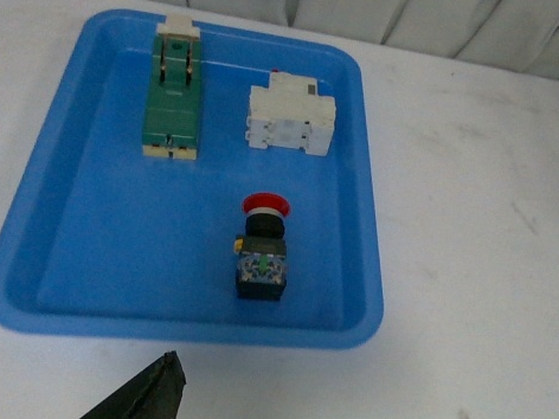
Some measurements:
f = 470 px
**Going to the green-and-cream switch block at (173, 94) after the button at (263, 247), would the gripper head left or right?**
Left.

**When handing tools across in bottom-to-top image order, which of the button at (263, 247) or the white terminal block at (290, 116) passes over first?**
The button.

**To move the view from the green-and-cream switch block at (173, 94) over to the white terminal block at (290, 116), should the camera pan right or left?**
Right.

